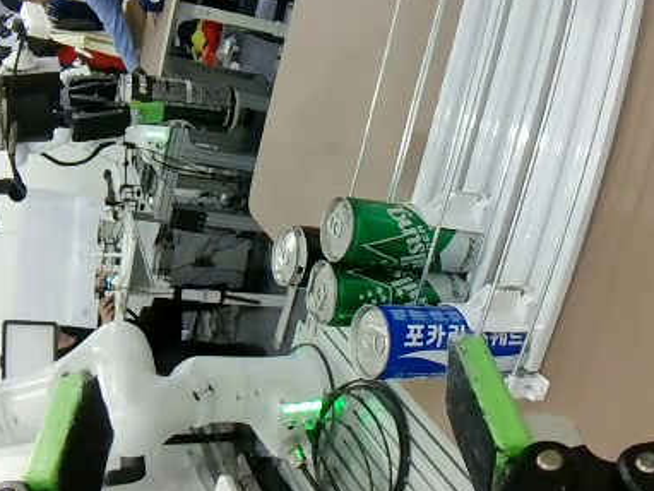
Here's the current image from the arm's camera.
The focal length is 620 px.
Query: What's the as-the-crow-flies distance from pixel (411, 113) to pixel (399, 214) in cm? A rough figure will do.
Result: 20 cm.
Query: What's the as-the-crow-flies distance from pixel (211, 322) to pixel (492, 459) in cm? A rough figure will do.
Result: 378 cm.
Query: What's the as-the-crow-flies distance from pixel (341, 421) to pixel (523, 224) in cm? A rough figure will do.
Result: 62 cm.
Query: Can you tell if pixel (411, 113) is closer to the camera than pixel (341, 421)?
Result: Yes.
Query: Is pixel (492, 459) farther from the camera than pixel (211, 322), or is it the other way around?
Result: Pixel (211, 322).
